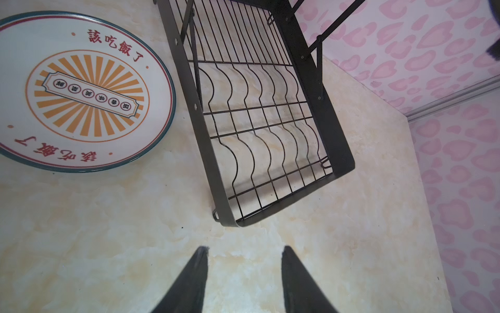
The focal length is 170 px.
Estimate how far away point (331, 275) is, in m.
0.334
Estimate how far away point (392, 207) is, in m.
0.497
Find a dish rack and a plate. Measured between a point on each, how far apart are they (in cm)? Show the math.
Dish rack: at (273, 146), depth ≈ 34.4 cm
Plate: at (87, 91), depth ≈ 22.6 cm
Gap in the image plane ≈ 26.7 cm
Depth gap = 34.4 − 22.6 = 11.8 cm
Total distance = √(gap in the image plane² + depth gap²) = √(26.7² + 11.8²) = 29.2 cm
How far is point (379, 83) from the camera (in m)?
0.650
